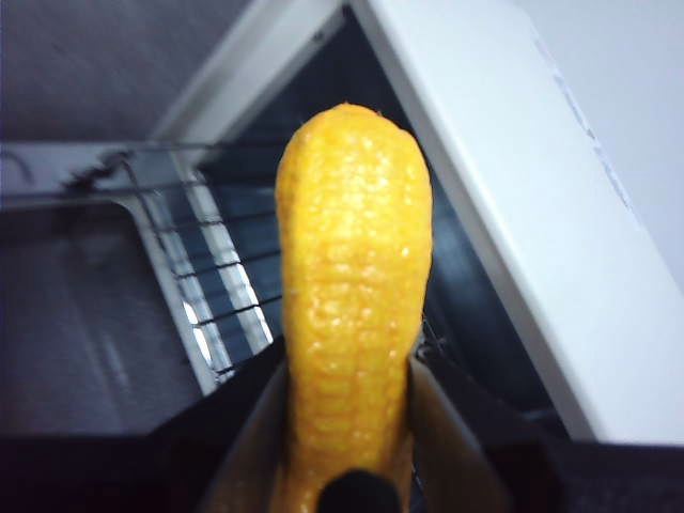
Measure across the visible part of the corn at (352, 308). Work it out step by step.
True size ≈ 3.2 cm
Endpoints: (284, 308), (421, 308)
Size in pixels = 421 - 284 = 137 px
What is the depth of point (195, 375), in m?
0.280
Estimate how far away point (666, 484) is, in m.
0.054
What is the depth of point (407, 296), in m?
0.108
